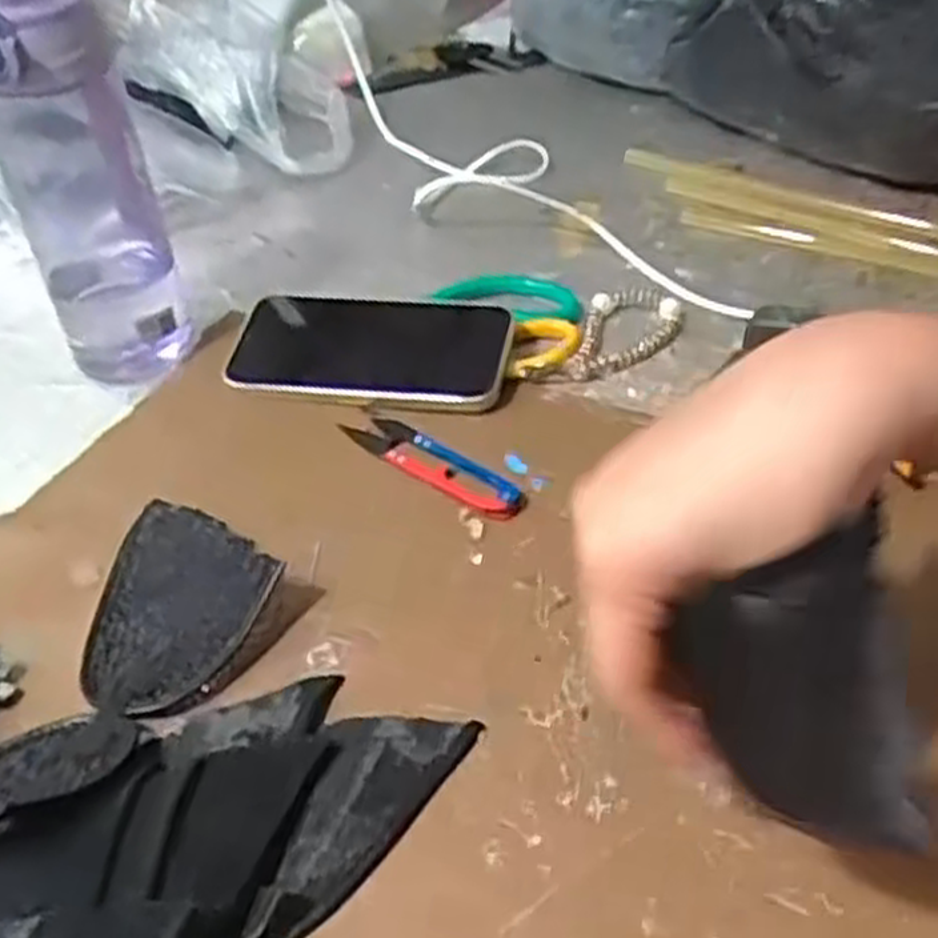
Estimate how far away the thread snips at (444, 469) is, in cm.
53.2
